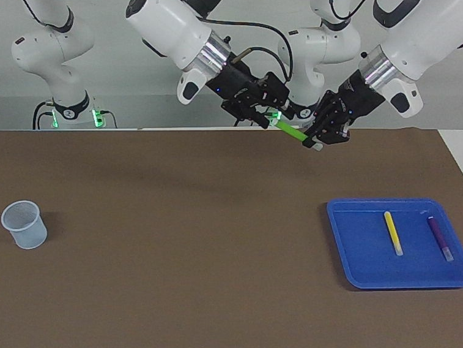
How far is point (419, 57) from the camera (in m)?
0.58
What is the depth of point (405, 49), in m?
0.58
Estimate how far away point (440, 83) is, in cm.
192.6
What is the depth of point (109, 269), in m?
0.95
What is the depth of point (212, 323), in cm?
87.6
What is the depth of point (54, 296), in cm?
90.3
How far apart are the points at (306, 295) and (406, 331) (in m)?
0.23
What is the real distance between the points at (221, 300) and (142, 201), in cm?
36.2
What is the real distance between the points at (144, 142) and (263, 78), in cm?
61.0
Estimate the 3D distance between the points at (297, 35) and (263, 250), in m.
0.65
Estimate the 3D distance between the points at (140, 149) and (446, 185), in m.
0.94
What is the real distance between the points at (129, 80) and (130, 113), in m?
0.21
